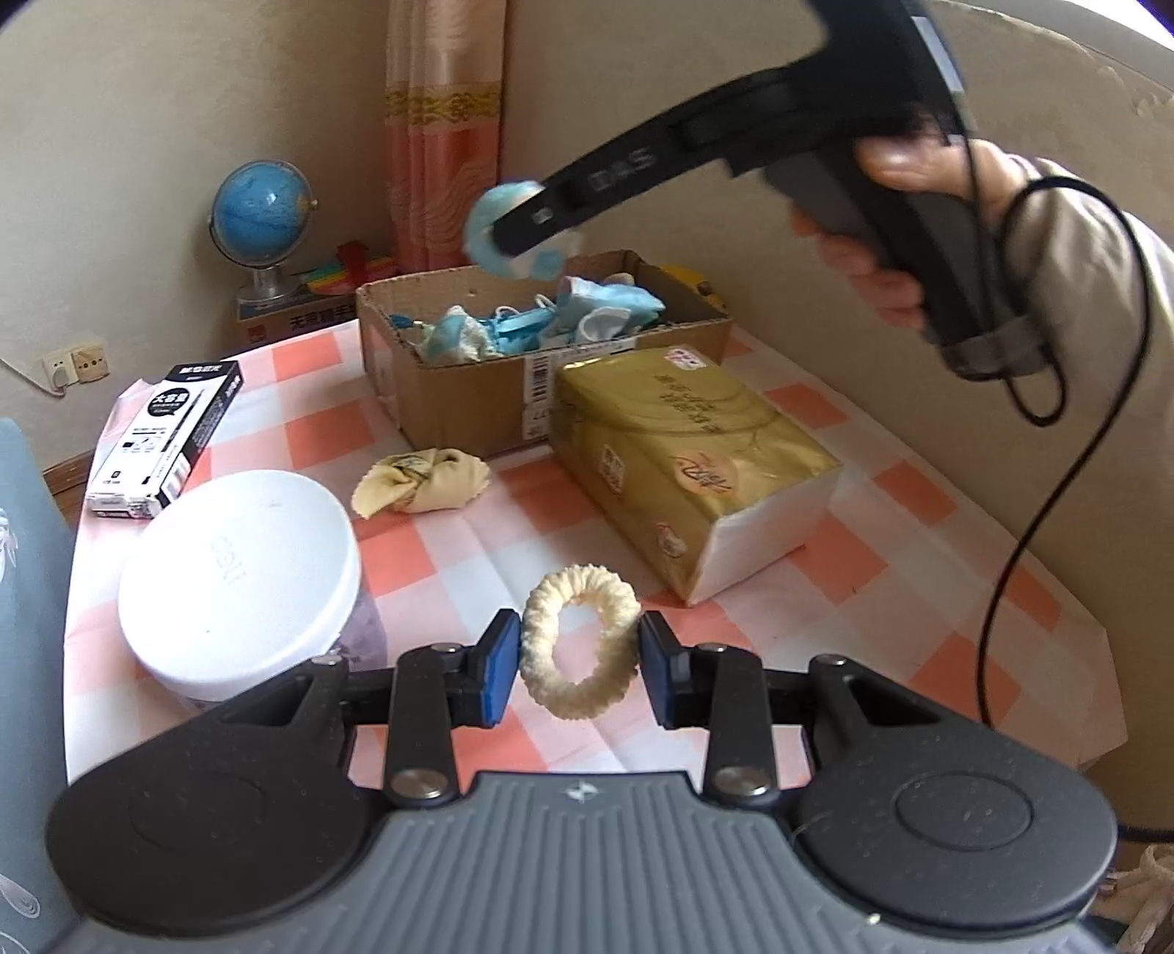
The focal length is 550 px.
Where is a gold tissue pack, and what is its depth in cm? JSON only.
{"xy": [690, 456], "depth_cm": 24.0}
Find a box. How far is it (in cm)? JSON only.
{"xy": [469, 388], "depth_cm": 27.6}
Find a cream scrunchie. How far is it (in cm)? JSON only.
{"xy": [579, 649], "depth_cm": 23.1}
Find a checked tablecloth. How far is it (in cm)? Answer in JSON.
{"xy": [880, 573], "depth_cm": 27.7}
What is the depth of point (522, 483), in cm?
30.7
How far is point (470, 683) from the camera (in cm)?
9.8
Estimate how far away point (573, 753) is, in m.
0.194
